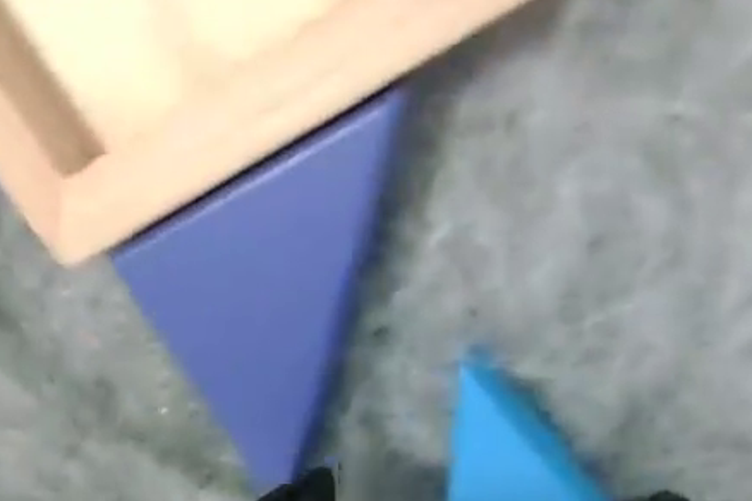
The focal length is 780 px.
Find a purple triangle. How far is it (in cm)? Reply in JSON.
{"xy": [273, 290], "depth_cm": 11.0}
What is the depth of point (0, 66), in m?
0.103
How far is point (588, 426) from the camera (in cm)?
11.6
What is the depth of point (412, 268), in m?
0.110
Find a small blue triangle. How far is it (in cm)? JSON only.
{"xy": [515, 486], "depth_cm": 11.5}
